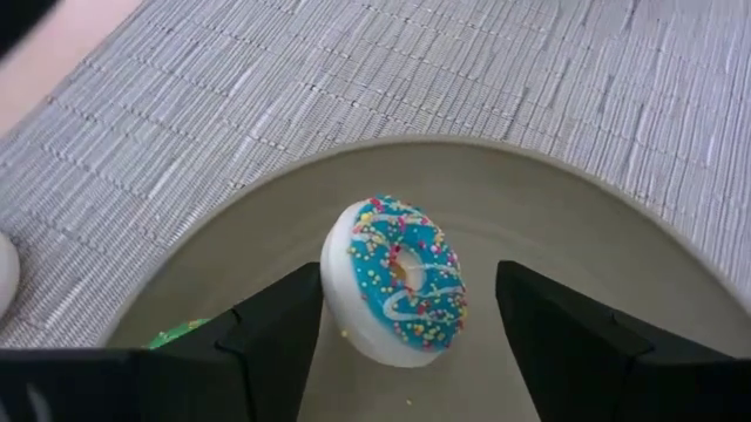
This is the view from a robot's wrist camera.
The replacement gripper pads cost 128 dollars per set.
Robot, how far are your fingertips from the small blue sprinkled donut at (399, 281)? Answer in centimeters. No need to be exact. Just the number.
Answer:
1
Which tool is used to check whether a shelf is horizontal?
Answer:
A spirit level.
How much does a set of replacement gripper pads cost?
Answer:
A set costs 128 dollars.
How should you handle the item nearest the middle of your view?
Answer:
Grip it gently by its sides so that its decorated face isn't squashed or smeared.
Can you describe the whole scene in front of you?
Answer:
A white donut-shaped item with blue topping and colorful sprinkles is on a grayish-brown round plate. The plate rests on a light gray woven surface, and a bit of something green shows at the lower left. Part of a white rounded object is also visible at the left edge.
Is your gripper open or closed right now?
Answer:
My gripper is open.
